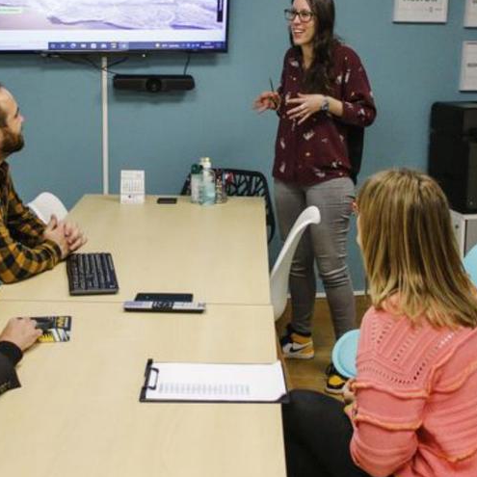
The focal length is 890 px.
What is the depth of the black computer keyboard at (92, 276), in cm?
267.8
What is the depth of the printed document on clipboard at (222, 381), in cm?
194.2
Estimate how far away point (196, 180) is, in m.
3.885
